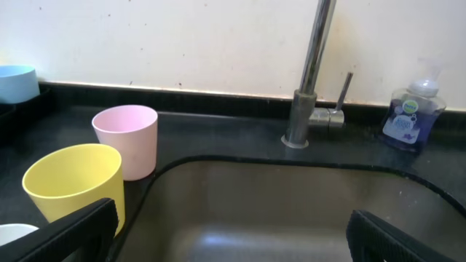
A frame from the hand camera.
Lining my fingers up with the faucet at (x=313, y=73) takes a sideways move of 12.0 cm right.
Along where the gripper points, the separation between its tips and the faucet at (x=313, y=73) is 30.0 cm.
